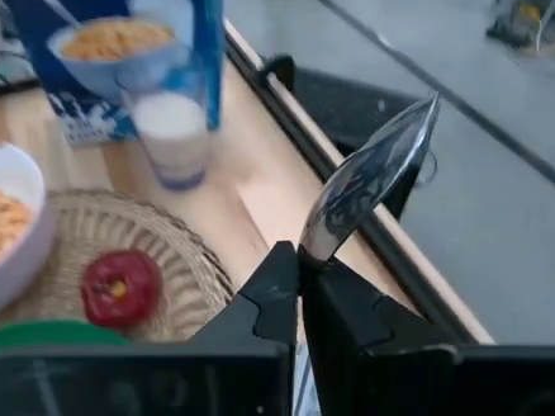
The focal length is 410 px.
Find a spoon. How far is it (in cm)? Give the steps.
Location: (375, 166)
Endpoints: (299, 249), (439, 104)
Size in the image = sqrt((439 - 299)^2 + (249 - 104)^2) = 202 px
Physical size ≈ 4.7 cm
Distance = focal length * physical size / size in the image = 410 * 4.7 / 202 = 9.5 cm
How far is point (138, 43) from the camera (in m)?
0.442
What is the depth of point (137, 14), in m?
0.421
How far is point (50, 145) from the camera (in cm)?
52.5
